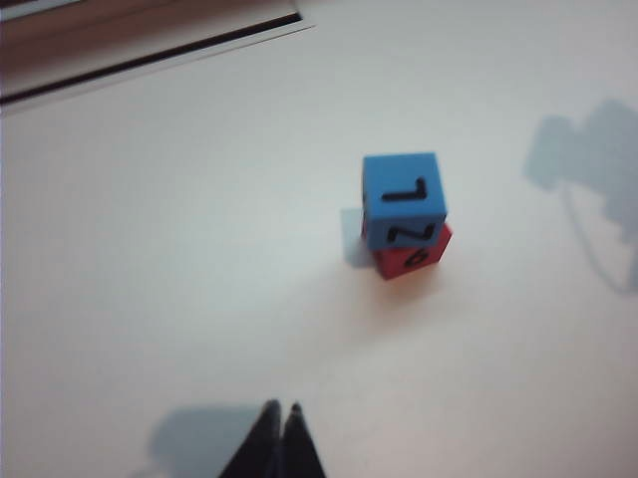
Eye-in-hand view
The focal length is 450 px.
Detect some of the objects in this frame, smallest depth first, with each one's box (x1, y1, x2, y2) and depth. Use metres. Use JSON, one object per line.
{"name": "blue cube", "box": [363, 152, 447, 250], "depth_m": 0.295}
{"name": "red cube", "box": [373, 224, 452, 279], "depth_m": 0.345}

